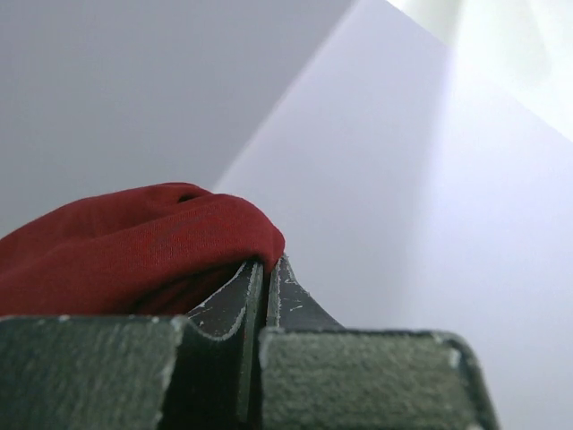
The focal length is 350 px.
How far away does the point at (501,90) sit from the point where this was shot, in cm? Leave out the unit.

53.4

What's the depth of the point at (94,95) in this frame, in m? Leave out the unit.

0.526

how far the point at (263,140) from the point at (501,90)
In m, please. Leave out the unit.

0.375

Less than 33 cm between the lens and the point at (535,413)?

Nope

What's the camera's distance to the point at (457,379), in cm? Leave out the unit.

3.0

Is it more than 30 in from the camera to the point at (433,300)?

Nope

